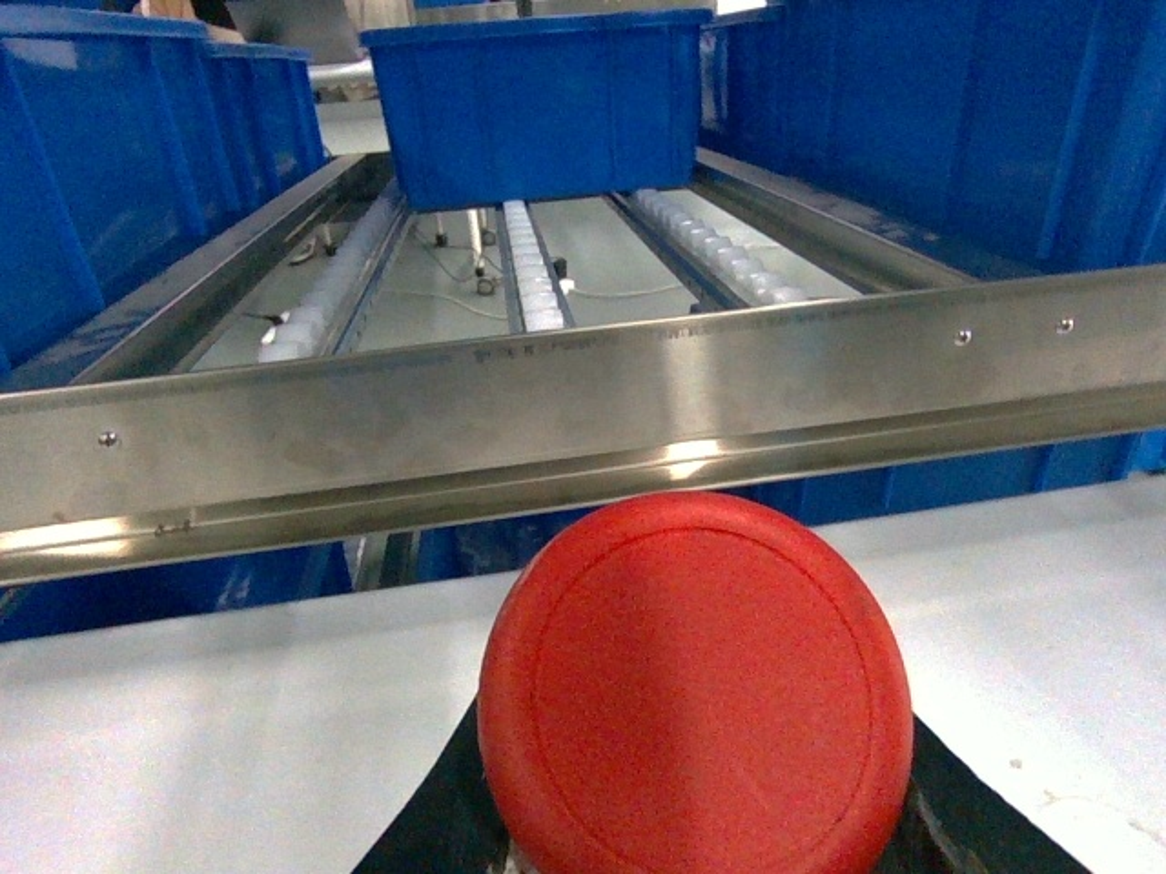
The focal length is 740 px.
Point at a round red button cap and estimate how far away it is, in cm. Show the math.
Position in the image: (695, 705)
Edge pixels: (481, 683), (906, 683)
Size in the image = 906 − 481 = 425 px
True size ≈ 3.8 cm
Depth = focal length × true size ÷ size in the image = 740 × 3.8 ÷ 425 = 6.6 cm
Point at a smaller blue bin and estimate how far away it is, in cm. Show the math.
Position in the image: (605, 108)
Edge pixels: (387, 121), (698, 98)
Size in the image = √((698 − 387)² + (121 − 98)²) = 312 px
True size ≈ 31.7 cm
Depth = focal length × true size ÷ size in the image = 740 × 31.7 ÷ 312 = 75.2 cm
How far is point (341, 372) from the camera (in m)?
0.33
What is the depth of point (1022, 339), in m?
0.38
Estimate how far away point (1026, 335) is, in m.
0.38
